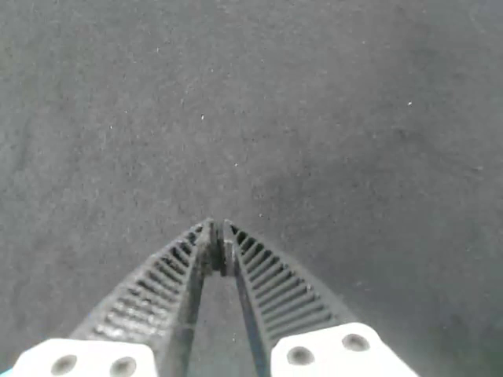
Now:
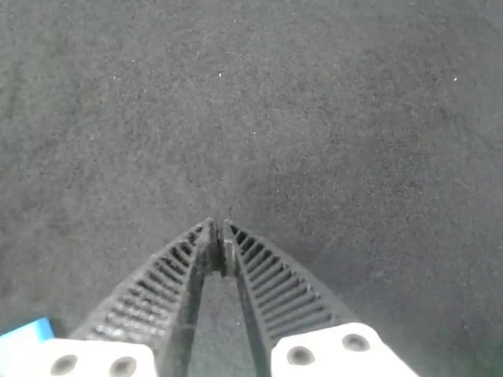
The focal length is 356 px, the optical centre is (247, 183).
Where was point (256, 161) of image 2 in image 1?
[239, 190]
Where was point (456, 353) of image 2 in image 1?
[437, 353]
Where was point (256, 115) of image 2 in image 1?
[236, 150]
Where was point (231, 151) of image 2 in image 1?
[216, 182]
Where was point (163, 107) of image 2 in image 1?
[154, 150]
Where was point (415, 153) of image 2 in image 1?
[380, 171]
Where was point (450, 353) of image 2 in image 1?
[432, 353]
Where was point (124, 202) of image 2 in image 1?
[124, 236]
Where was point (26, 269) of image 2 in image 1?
[39, 303]
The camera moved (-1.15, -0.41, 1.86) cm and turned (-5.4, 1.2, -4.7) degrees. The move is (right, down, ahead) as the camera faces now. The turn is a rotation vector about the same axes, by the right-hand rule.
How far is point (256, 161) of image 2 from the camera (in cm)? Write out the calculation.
In image 1: (239, 190)
Lens distortion: small
Corrected for the turn = (239, 190) rotated by (5.4, -1.2, 4.7) degrees = (232, 155)
Shift in x = 232 - 256 = -24 px
Pixels from centre = 232 - 247 = -15 px
Depth = (focal length · move right - pixels from centre · move ahead) / shift = (356 · (-1.15) - (-15) · 1.86) / (-24) = (-409.4 - (-27.9)) / (-24) = -381.5 / (-24) = 15.9 cm
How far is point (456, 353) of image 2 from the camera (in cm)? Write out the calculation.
In image 1: (437, 353)
Lens distortion: small
Corrected for the turn = (437, 353) rotated by (5.4, -1.2, 4.7) degrees = (408, 326)
Shift in x = 408 - 456 = -48 px
Pixels from centre = 408 - 247 = 161 px
Depth = (focal length · move right - pixels from centre · move ahead) / shift = (356 · (-1.15) - 161 · 1.86) / (-48) = (-409.4 - 299.46) / (-48) = -708.86 / (-48) = 14.8 cm
